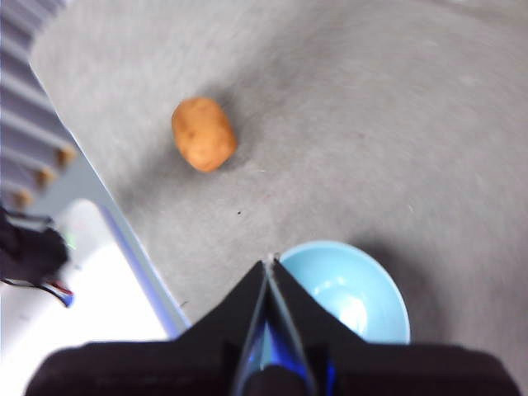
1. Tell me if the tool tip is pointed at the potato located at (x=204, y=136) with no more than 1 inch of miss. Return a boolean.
False
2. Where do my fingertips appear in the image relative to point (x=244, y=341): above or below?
Above.
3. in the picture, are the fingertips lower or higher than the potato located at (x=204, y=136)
Lower.
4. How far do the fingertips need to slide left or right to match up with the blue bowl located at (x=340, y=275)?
Right: 5.9 centimetres.
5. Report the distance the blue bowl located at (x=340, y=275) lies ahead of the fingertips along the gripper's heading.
15.0 centimetres.
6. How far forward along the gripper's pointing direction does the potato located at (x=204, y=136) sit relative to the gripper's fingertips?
25.8 centimetres.
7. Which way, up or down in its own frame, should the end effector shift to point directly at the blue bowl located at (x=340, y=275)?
Down.
